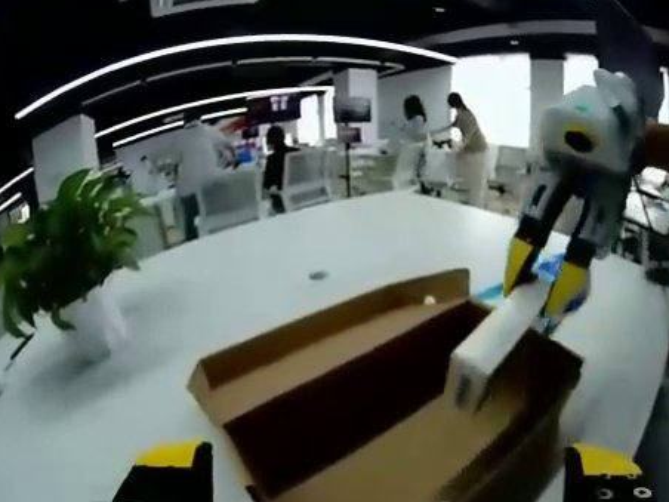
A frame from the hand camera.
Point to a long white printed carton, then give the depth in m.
x=489, y=347, 0.173 m
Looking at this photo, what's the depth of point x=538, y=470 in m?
0.192
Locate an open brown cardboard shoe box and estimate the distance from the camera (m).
x=344, y=425, 0.267 m
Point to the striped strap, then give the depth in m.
Not visible.
